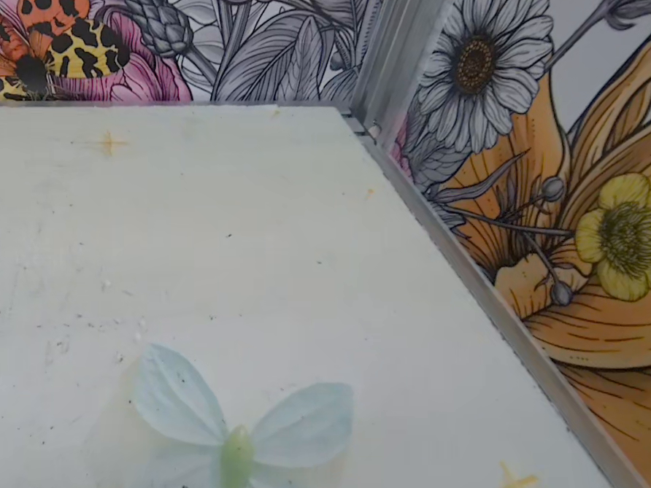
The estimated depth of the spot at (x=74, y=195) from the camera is 0.28 m.
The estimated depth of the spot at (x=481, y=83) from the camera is 0.44 m.
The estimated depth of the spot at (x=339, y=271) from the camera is 0.31 m.
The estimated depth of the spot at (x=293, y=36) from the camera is 0.46 m.
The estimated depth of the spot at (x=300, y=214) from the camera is 0.33 m.
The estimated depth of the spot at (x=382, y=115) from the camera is 0.51 m.
